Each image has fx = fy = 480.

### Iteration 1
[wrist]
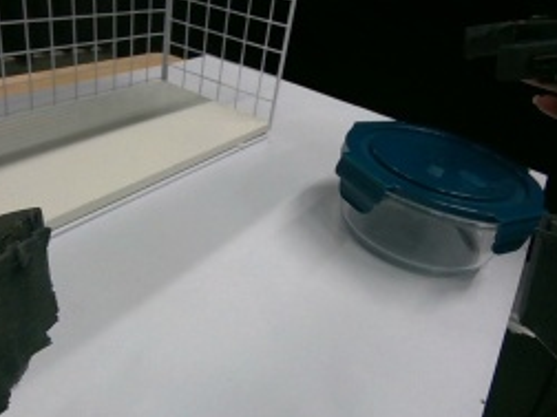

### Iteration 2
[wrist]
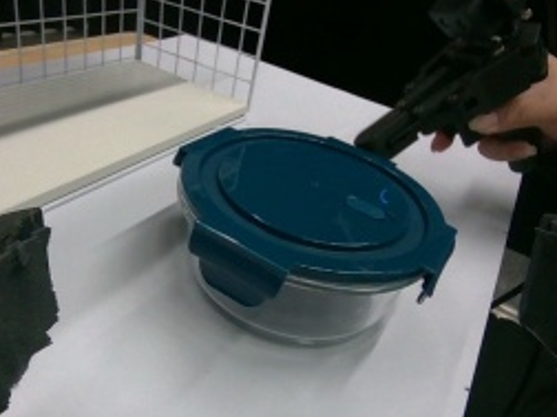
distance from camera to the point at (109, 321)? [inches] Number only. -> 9.5
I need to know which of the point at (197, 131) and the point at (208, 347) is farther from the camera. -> point at (197, 131)
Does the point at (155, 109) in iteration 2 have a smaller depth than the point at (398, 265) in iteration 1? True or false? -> false
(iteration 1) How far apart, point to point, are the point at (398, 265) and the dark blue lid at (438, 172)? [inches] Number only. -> 3.1
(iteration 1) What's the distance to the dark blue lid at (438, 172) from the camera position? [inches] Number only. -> 14.9
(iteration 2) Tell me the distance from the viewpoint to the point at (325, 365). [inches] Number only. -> 9.9
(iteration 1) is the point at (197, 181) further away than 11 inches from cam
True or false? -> true
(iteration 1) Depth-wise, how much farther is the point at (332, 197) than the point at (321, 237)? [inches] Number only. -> 2.3
